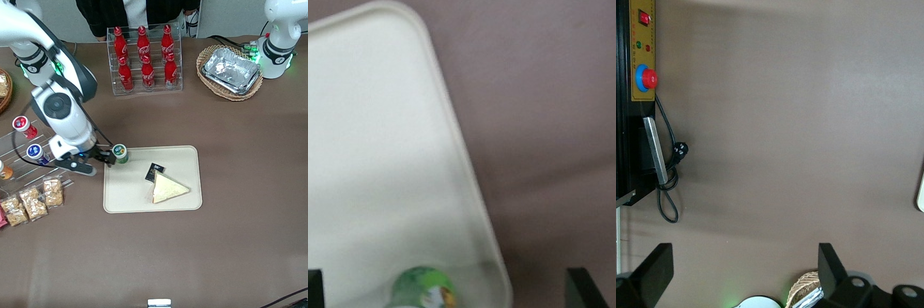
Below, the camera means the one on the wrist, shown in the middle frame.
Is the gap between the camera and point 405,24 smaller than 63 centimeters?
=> yep
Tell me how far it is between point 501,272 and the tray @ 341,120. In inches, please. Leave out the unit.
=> 6.8
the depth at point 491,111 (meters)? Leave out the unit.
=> 0.316
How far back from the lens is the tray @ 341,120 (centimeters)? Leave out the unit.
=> 32.3
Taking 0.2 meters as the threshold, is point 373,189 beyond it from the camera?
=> yep
